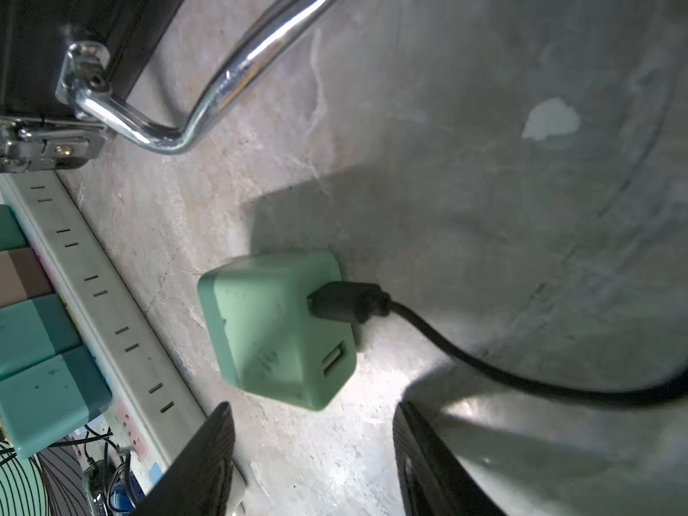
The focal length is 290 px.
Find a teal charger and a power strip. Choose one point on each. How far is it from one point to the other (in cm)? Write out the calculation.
Teal charger: at (25, 332), depth ~ 18.1 cm
Power strip: at (154, 416), depth ~ 16.9 cm
Offset across the image ~ 9.8 cm
Depth offset = 18.1 - 16.9 = 1.2 cm
Total distance = sqrt(offset across the image**2 + depth offset**2) = sqrt(9.8**2 + 1.2**2) = 9.9 cm
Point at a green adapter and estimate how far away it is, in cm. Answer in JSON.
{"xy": [286, 355], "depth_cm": 8.3}
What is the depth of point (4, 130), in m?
0.118
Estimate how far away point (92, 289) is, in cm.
19.4
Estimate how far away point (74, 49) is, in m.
0.102
